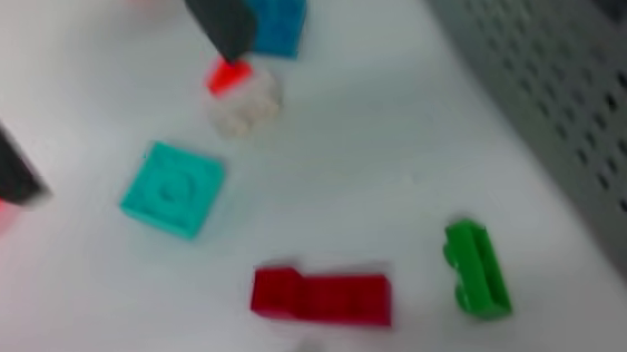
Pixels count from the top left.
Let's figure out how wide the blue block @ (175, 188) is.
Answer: 3.3 cm.
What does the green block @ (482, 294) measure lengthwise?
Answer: 3.4 cm.
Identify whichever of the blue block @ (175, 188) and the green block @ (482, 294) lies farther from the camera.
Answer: The blue block.
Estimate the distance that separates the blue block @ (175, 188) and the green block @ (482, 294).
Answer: 12.3 cm.
